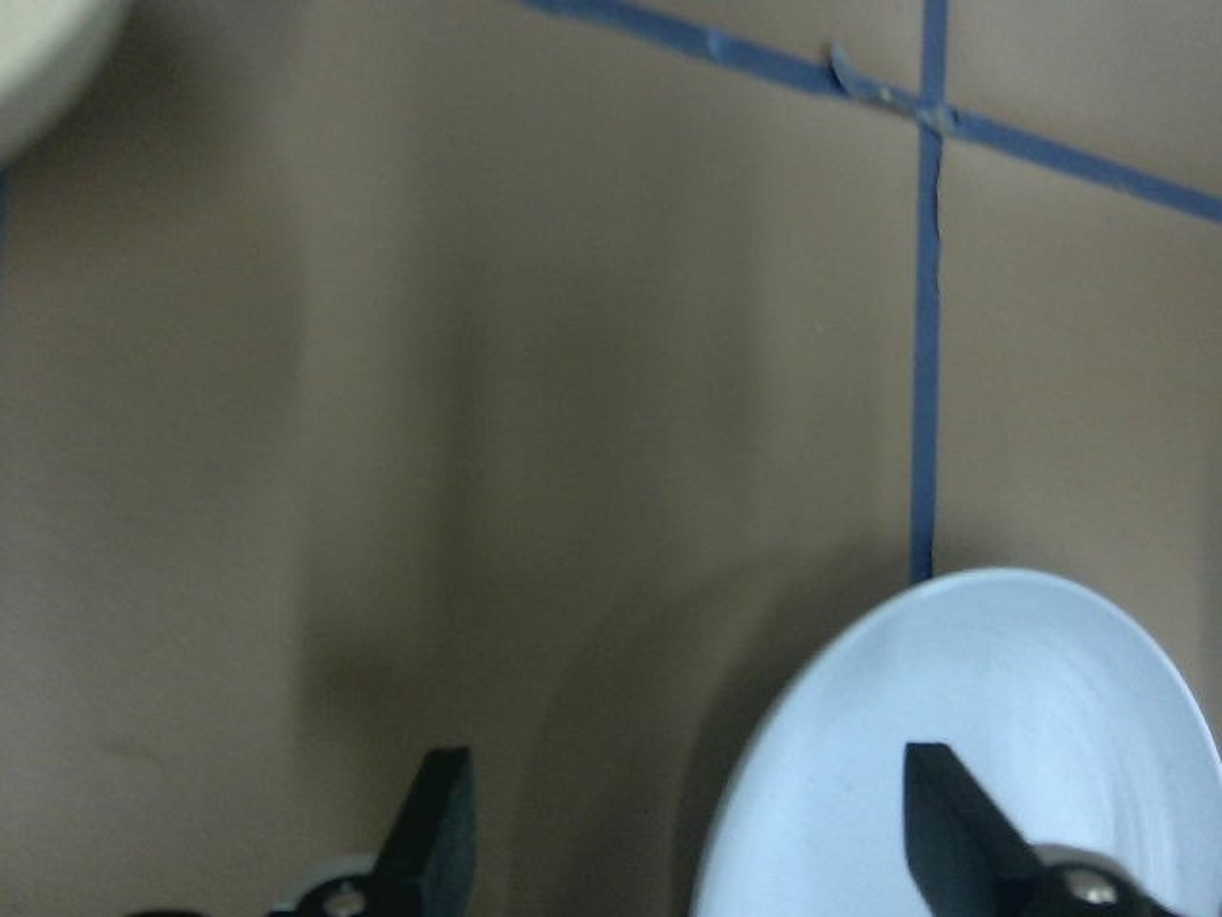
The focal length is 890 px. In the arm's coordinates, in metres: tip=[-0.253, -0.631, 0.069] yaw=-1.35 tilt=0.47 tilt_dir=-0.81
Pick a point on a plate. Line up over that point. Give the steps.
Plate: at (993, 744)
Where the gripper would land: (562, 722)
Offset right in the picture ≈ 0.143 m
Offset up in the picture ≈ -0.019 m
Picture right, in the arm's axes = (cos(yaw), sin(yaw)) = (cos(-1.35), sin(-1.35)) = (0.219, -0.976)
Picture up, in the arm's axes = (-sin(yaw), cos(yaw)) = (0.976, 0.219)
Move = offset right × picture right + offset up × picture up = 0.143 × (0.219, -0.976) + (-0.019) × (0.976, 0.219) = (0.013, -0.144) m
Goal = tip + move = (-0.253, -0.631) + (0.013, -0.144) = (-0.240, -0.775) m
Distance to move = √(0.013² + (-0.144)²) = 0.145 m
Lined up to begin with (within 0.02 m)? 0.145 ≥ 0.02, so no
